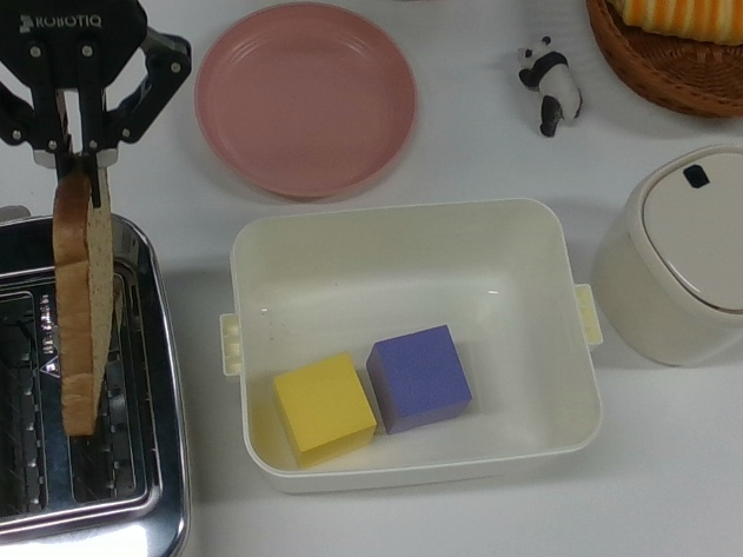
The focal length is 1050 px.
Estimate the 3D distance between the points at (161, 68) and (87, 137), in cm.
5.7
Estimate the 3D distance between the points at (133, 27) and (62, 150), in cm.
8.5
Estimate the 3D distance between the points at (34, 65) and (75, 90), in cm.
2.8
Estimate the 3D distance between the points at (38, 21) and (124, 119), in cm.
6.8
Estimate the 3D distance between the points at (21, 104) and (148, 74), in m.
0.07
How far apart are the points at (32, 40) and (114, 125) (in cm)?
6.7
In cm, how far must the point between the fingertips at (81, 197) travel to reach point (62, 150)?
3.7
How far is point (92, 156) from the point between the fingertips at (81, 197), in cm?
3.7
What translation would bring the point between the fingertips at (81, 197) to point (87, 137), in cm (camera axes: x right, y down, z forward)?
1.0, -3.2, -3.6
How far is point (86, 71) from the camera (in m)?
0.53
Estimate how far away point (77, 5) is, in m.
0.49
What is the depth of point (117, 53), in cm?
53.2
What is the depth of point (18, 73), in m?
0.53
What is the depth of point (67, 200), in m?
0.58
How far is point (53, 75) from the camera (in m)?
0.54
